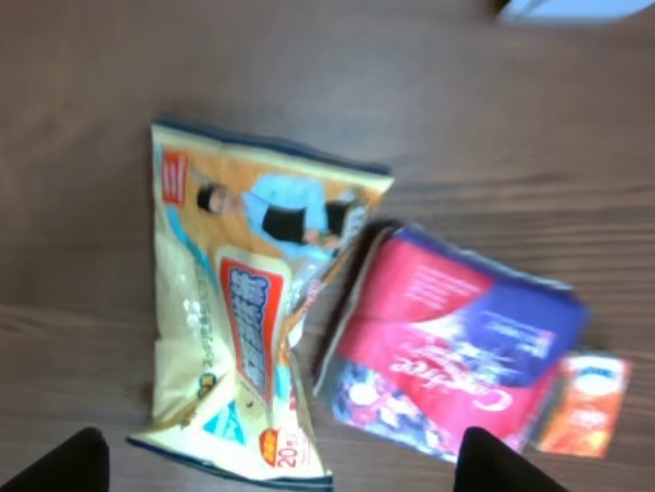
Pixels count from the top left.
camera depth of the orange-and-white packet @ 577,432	0.345 m
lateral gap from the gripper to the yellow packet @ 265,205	left by 0.004 m
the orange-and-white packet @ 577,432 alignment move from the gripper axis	right by 0.212 m; down by 0.175 m
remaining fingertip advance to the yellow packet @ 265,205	0.215 m
